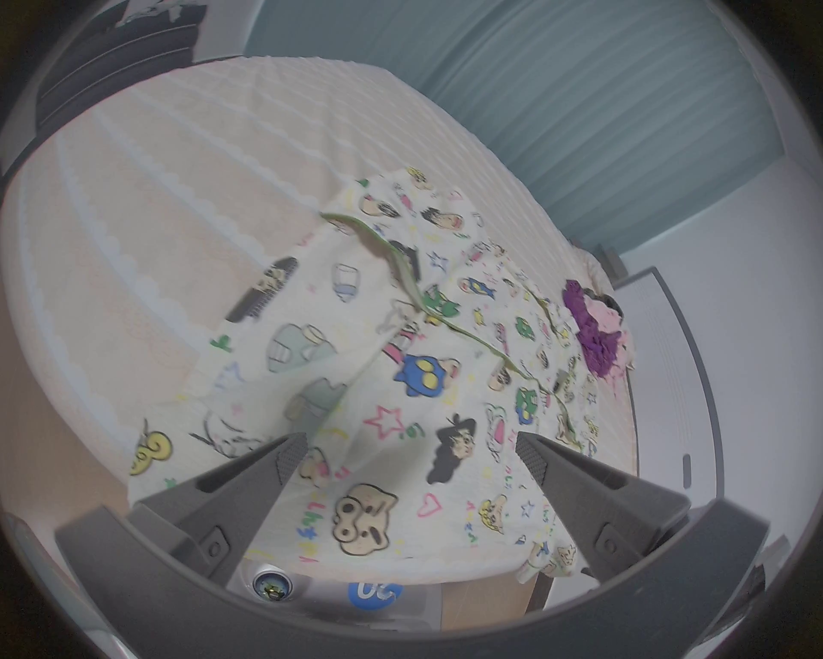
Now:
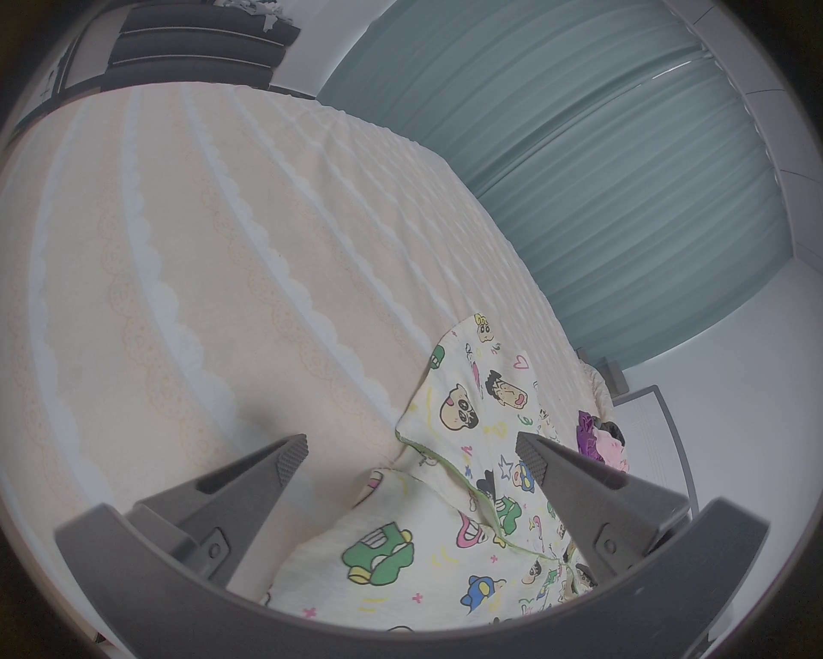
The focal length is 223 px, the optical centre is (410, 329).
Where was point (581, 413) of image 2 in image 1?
[569, 282]
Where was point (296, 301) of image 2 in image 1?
[246, 164]
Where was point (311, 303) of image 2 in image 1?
[256, 164]
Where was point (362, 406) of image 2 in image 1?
[295, 208]
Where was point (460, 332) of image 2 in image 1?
[389, 177]
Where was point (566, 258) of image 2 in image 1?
[540, 144]
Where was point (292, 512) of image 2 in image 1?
[242, 259]
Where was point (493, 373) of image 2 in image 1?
[431, 209]
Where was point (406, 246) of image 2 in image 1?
[334, 130]
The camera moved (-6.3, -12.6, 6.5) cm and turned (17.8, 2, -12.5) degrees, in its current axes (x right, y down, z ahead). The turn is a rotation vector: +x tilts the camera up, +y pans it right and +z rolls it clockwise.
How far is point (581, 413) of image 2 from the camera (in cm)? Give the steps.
Same point in image 1: (569, 282)
Lens distortion: too large to triangulate
Estimated depth ≈ 61.0 cm
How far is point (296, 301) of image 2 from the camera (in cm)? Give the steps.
Same point in image 1: (246, 164)
Lens distortion: too large to triangulate
Estimated depth ≈ 14.0 cm
